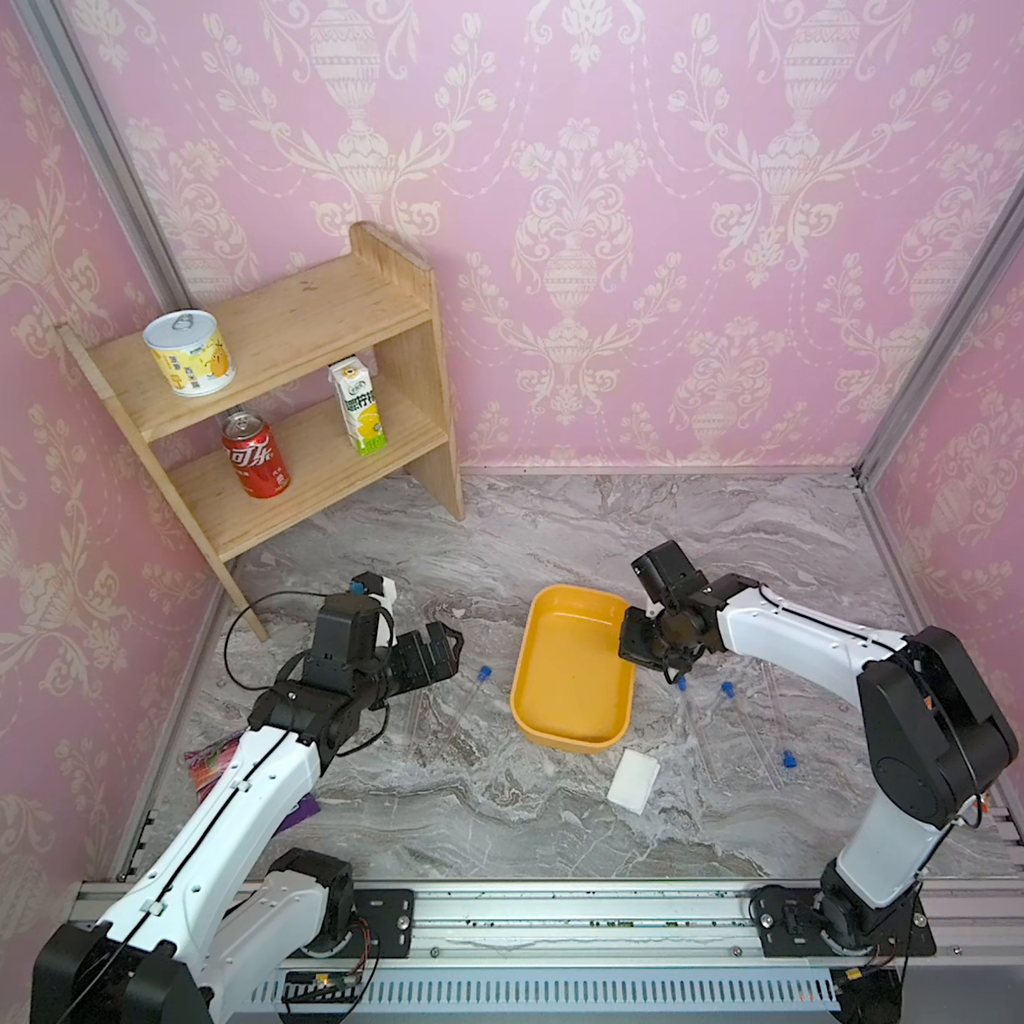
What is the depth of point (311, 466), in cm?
95.4
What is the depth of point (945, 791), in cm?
46.7
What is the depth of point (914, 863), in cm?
57.7
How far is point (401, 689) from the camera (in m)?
0.726
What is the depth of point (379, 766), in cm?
88.3
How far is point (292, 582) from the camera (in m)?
1.073
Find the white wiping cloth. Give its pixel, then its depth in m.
(636, 776), 0.863 m
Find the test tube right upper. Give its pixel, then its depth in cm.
(728, 688), 95.2 cm
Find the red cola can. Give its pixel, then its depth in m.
(249, 439), 0.821 m
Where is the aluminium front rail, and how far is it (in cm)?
(456, 922), 76.8 cm
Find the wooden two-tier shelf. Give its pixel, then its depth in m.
(250, 410), 1.156 m
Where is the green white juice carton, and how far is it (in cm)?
(352, 380), 86.7 cm
